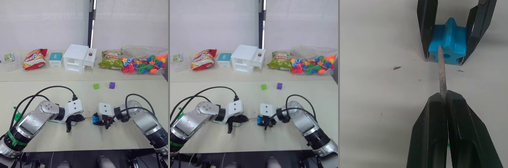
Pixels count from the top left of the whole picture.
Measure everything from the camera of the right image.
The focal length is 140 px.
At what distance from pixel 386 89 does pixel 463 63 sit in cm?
7.6

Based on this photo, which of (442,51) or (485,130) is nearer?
(485,130)

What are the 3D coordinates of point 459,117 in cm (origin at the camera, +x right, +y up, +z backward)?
(1.7, -1.6, -6.4)

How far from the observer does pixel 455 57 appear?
12.0 cm

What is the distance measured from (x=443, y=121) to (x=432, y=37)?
0.08 m

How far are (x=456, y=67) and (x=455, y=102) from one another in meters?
0.07

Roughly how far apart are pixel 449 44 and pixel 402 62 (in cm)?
5.0

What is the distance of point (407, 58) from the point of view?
0.14 m

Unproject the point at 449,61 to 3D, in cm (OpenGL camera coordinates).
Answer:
(2.5, 2.2, -13.1)

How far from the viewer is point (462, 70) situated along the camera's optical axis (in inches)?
5.11

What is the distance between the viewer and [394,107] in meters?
0.12

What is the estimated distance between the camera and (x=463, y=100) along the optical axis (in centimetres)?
7.3

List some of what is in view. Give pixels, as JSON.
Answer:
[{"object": "lace", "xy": [441, 71]}]

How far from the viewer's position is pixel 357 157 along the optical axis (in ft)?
0.35

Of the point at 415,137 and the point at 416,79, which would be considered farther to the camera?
the point at 416,79

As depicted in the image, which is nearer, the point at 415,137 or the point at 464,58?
the point at 415,137

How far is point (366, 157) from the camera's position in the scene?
0.11m

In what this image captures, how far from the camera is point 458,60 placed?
0.13 meters
